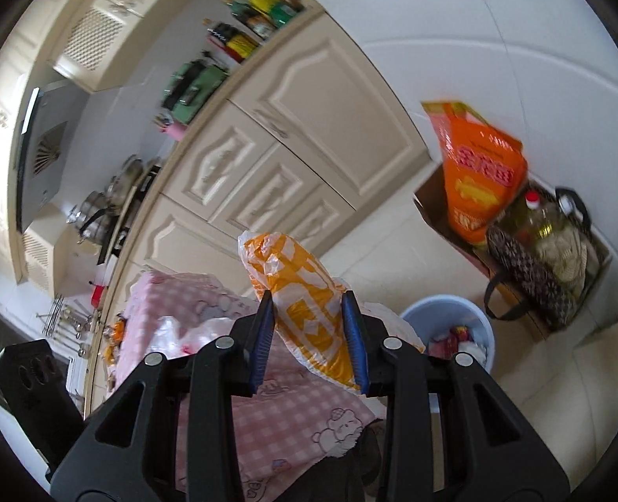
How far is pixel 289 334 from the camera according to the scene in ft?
0.367

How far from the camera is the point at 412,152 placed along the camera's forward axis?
870 millimetres

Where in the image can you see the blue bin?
(485,329)

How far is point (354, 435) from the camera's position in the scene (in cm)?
26.8

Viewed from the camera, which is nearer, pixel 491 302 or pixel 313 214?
pixel 491 302

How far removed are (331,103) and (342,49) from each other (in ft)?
0.637

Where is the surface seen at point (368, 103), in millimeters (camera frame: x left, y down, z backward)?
(-203, -501, -700)

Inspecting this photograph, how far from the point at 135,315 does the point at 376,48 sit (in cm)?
85.2

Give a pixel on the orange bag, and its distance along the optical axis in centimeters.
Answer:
(304, 302), 10.9 centimeters

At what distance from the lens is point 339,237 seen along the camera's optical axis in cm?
109.0

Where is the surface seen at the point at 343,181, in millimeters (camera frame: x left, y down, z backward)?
(-133, -267, -896)

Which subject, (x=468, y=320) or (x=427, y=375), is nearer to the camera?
(x=427, y=375)

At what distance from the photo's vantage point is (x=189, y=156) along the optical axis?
686mm

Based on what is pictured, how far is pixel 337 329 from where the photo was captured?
110mm

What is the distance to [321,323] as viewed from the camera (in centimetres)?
10.9

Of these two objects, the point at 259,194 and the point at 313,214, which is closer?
the point at 259,194

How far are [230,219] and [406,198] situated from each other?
2.370ft

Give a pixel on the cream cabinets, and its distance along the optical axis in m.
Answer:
[316, 125], 0.724 m

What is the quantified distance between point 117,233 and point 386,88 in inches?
52.76

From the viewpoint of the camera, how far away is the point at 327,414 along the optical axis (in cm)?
28.0
